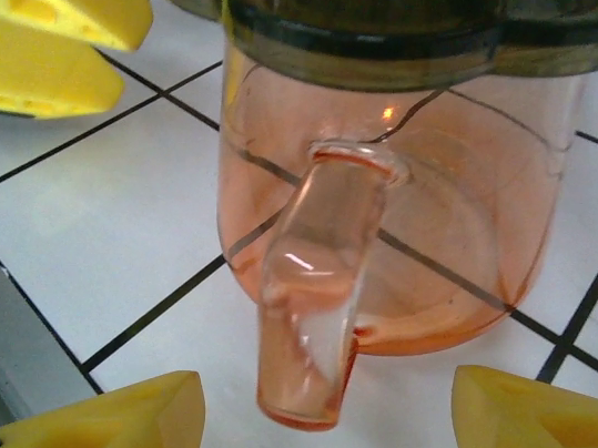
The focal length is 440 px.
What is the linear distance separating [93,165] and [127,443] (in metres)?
0.148

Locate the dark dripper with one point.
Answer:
[405,11]

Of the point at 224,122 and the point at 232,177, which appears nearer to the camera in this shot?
the point at 232,177

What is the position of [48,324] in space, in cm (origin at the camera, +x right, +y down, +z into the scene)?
(-7.8, 3.1, 13.8)

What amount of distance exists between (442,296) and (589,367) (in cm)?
4.5

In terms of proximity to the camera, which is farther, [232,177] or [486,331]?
[232,177]

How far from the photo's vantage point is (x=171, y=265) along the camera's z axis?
150mm

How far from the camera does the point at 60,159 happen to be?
0.623ft

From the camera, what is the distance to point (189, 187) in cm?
17.5

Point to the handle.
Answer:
(316, 294)

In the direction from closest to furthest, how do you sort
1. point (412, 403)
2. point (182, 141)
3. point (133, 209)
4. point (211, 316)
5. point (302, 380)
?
point (302, 380), point (412, 403), point (211, 316), point (133, 209), point (182, 141)

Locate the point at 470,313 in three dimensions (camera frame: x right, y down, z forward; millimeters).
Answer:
(52, 27, 131)

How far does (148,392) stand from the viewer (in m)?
0.081

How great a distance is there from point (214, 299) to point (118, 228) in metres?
0.050

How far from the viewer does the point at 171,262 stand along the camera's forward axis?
15.1 cm

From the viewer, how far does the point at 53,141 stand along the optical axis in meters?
0.198

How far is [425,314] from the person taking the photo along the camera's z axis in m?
0.130

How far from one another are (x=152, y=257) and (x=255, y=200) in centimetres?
4.1

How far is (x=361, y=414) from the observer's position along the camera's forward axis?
115 mm

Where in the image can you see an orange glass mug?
(405, 216)
